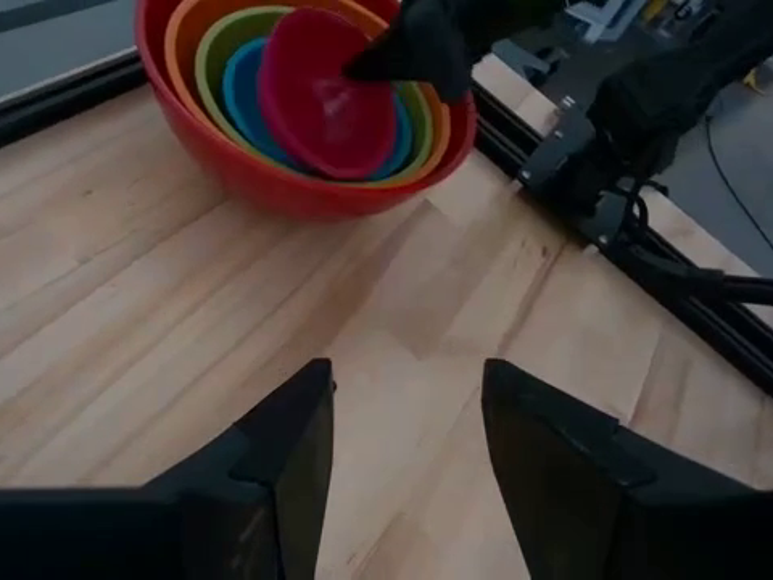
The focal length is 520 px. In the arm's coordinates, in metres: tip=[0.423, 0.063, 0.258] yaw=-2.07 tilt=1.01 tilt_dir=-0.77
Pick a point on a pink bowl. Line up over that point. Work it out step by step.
Pink bowl: at (330, 105)
Spot straight below the gripper: (216, 557)
Offset right in the image ≈ 0.020 m
Offset up in the image ≈ 0.298 m
Image right, in the arm's axes = (cos(yaw), sin(yaw)) = (cos(-2.07), sin(-2.07)) = (-0.479, -0.878)
Image up, in the arm's axes = (-sin(yaw), cos(yaw)) = (0.878, -0.479)
Move = offset right × image right + offset up × image up = 0.020 × (-0.479, -0.878) + 0.298 × (0.878, -0.479) = (0.252, -0.160) m
Goal = tip + move = (0.423, 0.063) + (0.252, -0.160) = (0.675, -0.097) m
Length of the move = √(0.252² + (-0.160)²) = 0.299 m
Lined up already (within 0.02 m)? 0.299 ≥ 0.02, so no
